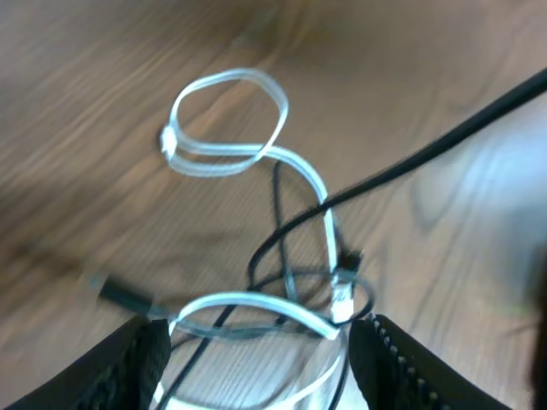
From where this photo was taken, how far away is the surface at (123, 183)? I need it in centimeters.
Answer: 28.0 cm.
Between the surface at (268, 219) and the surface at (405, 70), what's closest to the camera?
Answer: The surface at (268, 219).
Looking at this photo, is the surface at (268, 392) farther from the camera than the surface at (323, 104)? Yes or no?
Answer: No.
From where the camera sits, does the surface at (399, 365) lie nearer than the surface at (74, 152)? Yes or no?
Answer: Yes.
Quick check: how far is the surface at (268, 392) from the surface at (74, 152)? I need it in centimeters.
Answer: 22.9 cm.
